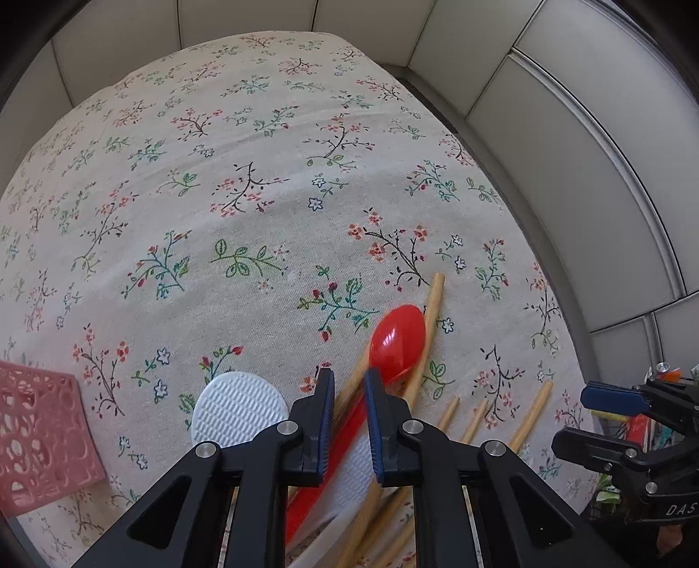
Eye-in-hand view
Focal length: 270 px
How far is the spot at (189, 254) from where the picture was taken? I need it in inches. Number only.
5.5
Estimate depth: the spot at (402, 160). I need it in inches. Number only.
7.6
Estimate the distance that separates the spot at (253, 348) and the spot at (368, 106). I need it in inches. Number only.
9.7
I'd like to know the distance between the spot at (189, 254) and the spot at (402, 160). I need it in inches. Number only.
6.8
How far is the spot at (168, 386) located from the spot at (444, 169)? I need it in inches. Number only.
10.1
How far from the camera would you say the spot at (368, 106) is? I need it in inches. Number only.
8.5
Report the depth value at the spot at (444, 169). I need it in inches. Number only.
7.9
